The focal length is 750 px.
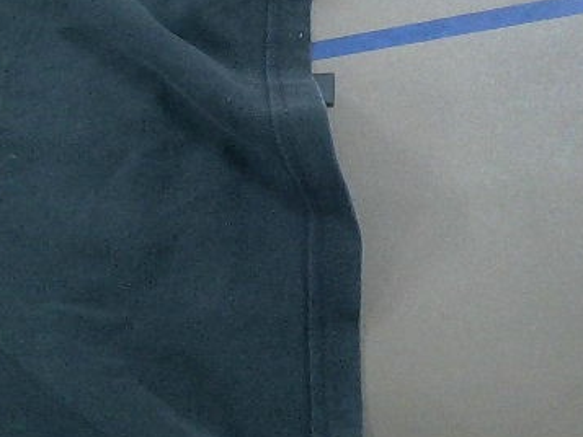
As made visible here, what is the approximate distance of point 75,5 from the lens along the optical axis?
379 mm

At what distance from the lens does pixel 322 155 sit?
0.993ft

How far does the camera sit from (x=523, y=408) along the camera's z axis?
0.284 meters

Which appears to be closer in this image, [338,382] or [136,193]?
[338,382]

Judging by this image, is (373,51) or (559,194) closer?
(559,194)

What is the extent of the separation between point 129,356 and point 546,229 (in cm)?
18.1

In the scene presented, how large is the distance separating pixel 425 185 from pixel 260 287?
0.083 m

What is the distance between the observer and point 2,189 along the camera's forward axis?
365 mm

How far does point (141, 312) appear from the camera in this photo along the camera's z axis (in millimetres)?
327

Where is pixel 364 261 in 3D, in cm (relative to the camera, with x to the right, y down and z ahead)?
(3.1, 1.8, 31.9)

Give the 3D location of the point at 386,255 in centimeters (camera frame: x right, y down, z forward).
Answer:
(4.0, 1.5, 31.7)

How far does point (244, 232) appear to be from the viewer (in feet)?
1.055

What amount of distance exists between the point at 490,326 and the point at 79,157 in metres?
0.203

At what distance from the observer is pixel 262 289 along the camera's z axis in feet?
1.028

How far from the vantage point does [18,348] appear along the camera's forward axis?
33.4 cm

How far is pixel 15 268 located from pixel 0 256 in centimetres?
1.0

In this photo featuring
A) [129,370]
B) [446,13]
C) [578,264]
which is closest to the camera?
[578,264]

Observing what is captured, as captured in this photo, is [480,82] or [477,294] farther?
[480,82]

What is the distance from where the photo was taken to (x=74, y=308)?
1.095ft

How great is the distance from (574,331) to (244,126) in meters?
0.158

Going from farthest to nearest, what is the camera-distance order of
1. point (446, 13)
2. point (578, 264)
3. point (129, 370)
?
point (446, 13) → point (129, 370) → point (578, 264)

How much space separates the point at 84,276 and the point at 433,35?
7.53 inches

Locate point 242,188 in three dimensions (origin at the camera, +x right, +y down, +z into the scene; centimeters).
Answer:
(-2.1, -1.3, 32.6)
